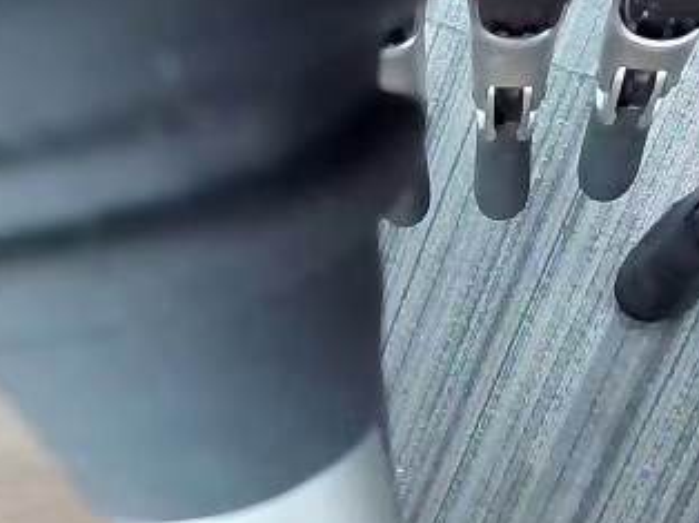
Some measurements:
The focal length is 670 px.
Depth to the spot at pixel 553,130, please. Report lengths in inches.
In this image, the depth of the spot at pixel 553,130 is roughly 23.0 in.

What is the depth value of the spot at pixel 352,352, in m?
The z-distance from the camera to the spot at pixel 352,352 is 0.054 m.

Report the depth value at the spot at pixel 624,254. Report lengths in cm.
The estimated depth of the spot at pixel 624,254 from the camera is 55.0 cm.

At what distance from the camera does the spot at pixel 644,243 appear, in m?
The distance between the lens and the spot at pixel 644,243 is 0.530 m.

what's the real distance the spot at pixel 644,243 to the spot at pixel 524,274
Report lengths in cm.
The spot at pixel 524,274 lies at a distance from the spot at pixel 644,243 of about 10.5 cm.

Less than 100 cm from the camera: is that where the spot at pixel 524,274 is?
yes

